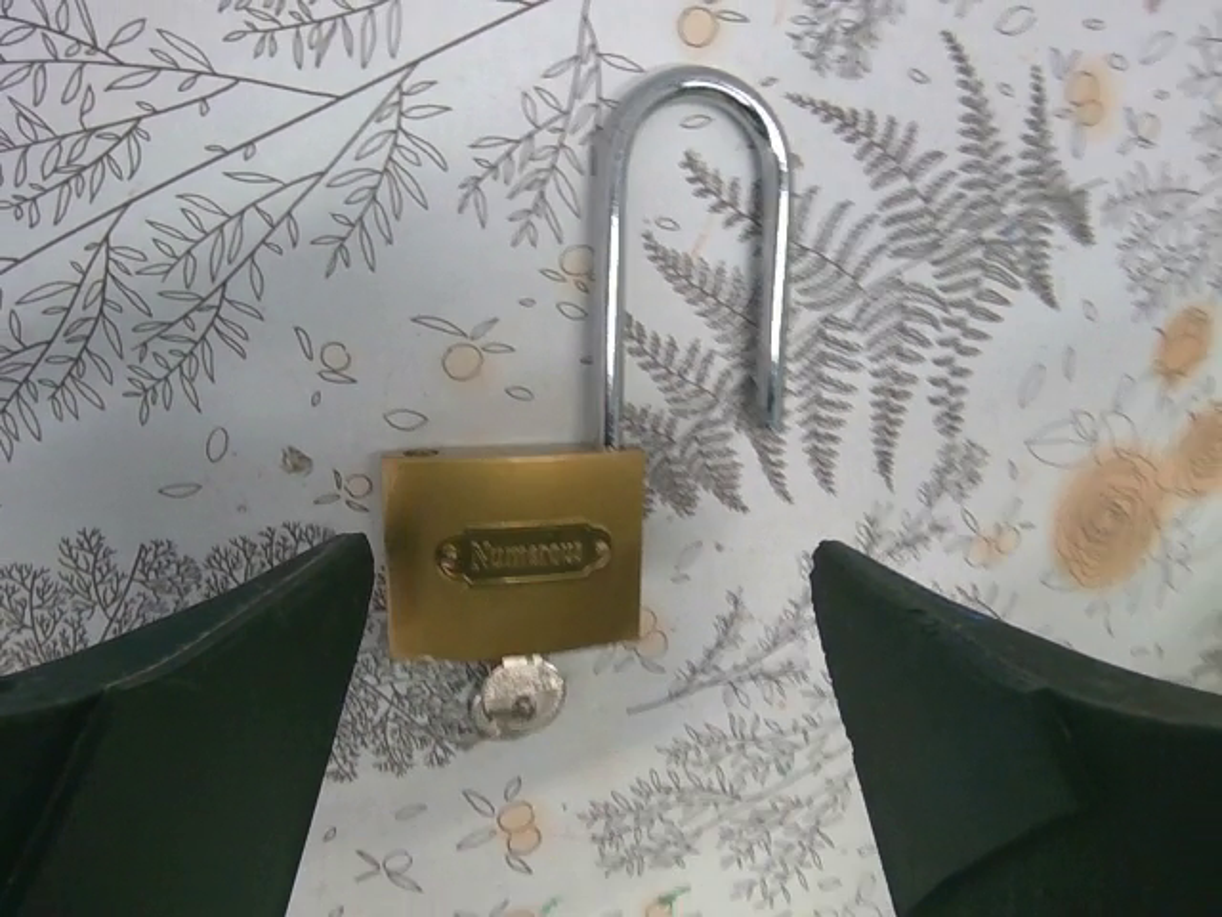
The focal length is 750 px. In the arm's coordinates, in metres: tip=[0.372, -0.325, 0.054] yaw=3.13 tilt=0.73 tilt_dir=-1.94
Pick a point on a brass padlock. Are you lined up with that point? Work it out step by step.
Brass padlock: pixel (510, 539)
Where the gripper would land if lowered straight down: (570, 536)
Offset right in the picture ≈ -0.013 m
Offset up in the picture ≈ 0.000 m
Picture right, in the arm's axes = (cos(yaw), sin(yaw)) = (cos(3.13), sin(3.13)) = (-1.000, 0.012)
Picture up, in the arm's axes = (-sin(yaw), cos(yaw)) = (-0.012, -1.000)
Move = offset right × picture right + offset up × picture up = -0.013 × (-1.000, 0.012) + 0.000 × (-0.012, -1.000) = (0.013, 0.000) m
New position = tip + move = (0.372, -0.325) + (0.013, 0.000) = (0.385, -0.325) m
Distance to move = √(0.013² + 0.000²) = 0.013 m
Lined up (within 0.02 m)? 0.013 < 0.02, so yes
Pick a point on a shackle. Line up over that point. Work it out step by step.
Shackle: pixel (711, 85)
Where the gripper would land if lowered straight down: (570, 536)
Offset right in the picture ≈ 0.034 m
Offset up in the picture ≈ 0.096 m
Picture right, in the arm's axes = (cos(yaw), sin(yaw)) = (cos(3.13), sin(3.13)) = (-1.000, 0.012)
Picture up, in the arm's axes = (-sin(yaw), cos(yaw)) = (-0.012, -1.000)
Move = offset right × picture right + offset up × picture up = 0.034 × (-1.000, 0.012) + 0.096 × (-0.012, -1.000) = (-0.035, -0.096) m
New position = tip + move = (0.372, -0.325) + (-0.035, -0.096) = (0.337, -0.421) m
Distance to move = √((-0.035)² + (-0.096)²) = 0.102 m
Already lined up (within 0.02 m)? 0.102 ≥ 0.02, so no
